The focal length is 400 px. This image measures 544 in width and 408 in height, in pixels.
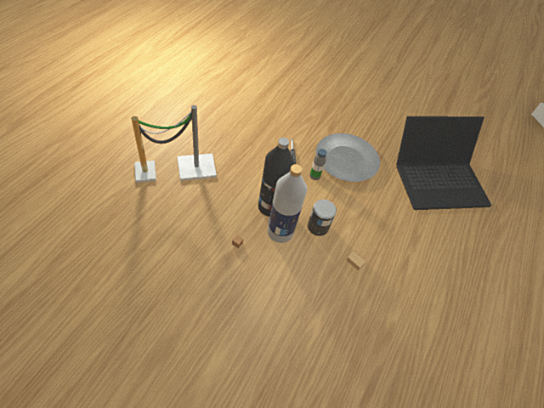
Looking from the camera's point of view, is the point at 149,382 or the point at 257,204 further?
the point at 257,204

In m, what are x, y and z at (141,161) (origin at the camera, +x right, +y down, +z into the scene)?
(-0.430, -0.142, 1.331)

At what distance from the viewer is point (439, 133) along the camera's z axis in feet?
4.959

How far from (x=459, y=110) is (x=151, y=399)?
1.669m

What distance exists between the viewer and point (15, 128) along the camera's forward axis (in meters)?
1.442

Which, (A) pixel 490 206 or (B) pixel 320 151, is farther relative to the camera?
(A) pixel 490 206

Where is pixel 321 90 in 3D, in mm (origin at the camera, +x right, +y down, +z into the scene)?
(220, -501, 1783)

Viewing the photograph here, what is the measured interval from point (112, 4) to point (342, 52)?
115.7 centimetres

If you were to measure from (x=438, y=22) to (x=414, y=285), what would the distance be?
5.584 ft

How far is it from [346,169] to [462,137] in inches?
18.32

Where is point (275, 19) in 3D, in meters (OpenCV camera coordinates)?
(0.020, -0.950, 2.083)

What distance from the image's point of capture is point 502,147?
1702 mm

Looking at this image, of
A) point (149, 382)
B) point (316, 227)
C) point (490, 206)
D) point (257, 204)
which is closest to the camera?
point (149, 382)

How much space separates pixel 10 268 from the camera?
113.8 centimetres

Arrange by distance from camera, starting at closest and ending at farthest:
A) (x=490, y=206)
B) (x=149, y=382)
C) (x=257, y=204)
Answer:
(x=149, y=382)
(x=257, y=204)
(x=490, y=206)

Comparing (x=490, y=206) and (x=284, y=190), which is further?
(x=490, y=206)

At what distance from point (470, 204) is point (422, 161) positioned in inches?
9.33

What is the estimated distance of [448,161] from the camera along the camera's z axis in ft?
5.180

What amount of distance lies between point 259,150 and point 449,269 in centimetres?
77.9

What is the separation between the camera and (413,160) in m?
1.549

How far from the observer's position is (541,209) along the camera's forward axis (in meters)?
1.517

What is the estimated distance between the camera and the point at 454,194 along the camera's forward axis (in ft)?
4.899

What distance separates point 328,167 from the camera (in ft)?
4.903
